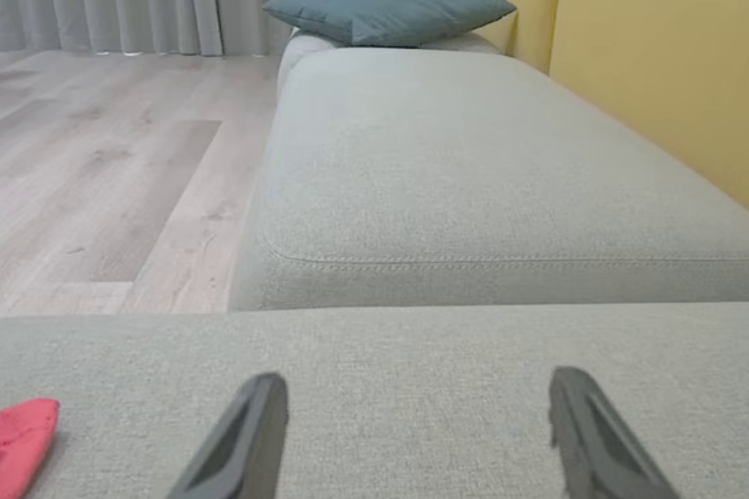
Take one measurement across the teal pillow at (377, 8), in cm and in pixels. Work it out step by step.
Actual size ≈ 65.5 cm
Edges: (265, 8), (515, 8)
Size in pixels = 515 − 265 = 250 px
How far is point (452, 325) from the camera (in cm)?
42.7
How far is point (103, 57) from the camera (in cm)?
324.8
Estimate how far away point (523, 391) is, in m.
0.35
